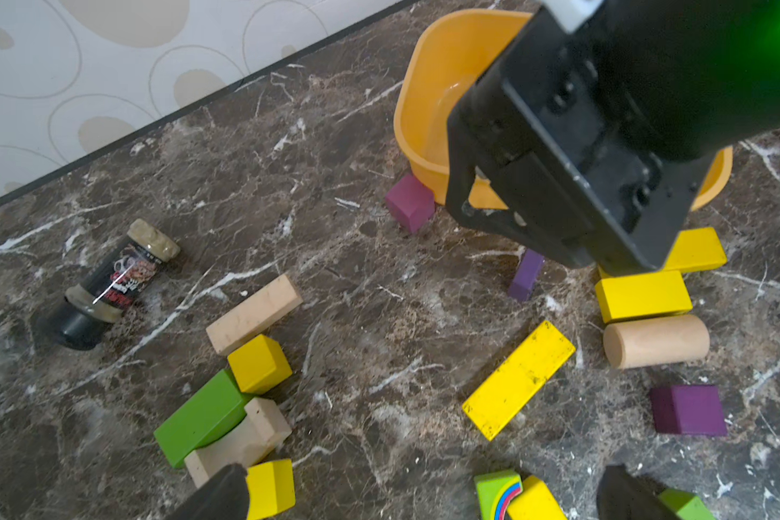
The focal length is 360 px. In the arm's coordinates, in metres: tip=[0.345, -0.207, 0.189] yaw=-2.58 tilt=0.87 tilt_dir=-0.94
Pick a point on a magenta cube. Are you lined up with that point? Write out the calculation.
Magenta cube: at (685, 405)
Spot straight below the gripper: (442, 455)
Error right in the picture ≈ 0.158 m
Error up in the picture ≈ 0.028 m
Picture right, in the arm's axes = (cos(yaw), sin(yaw)) = (cos(-2.58), sin(-2.58)) = (-0.846, -0.533)
Picture up, in the arm's axes = (-sin(yaw), cos(yaw)) = (0.533, -0.846)
Move = error right * picture right + error up * picture up = 0.158 * (-0.846, -0.533) + 0.028 * (0.533, -0.846) = (-0.119, -0.108) m
Target = tip + move = (0.345, -0.207) + (-0.119, -0.108) = (0.226, -0.315) m
Length of the move = sqrt((-0.119)^2 + (-0.108)^2) = 0.161 m
Lined up (within 0.02 m)? 0.161 >= 0.02, so no
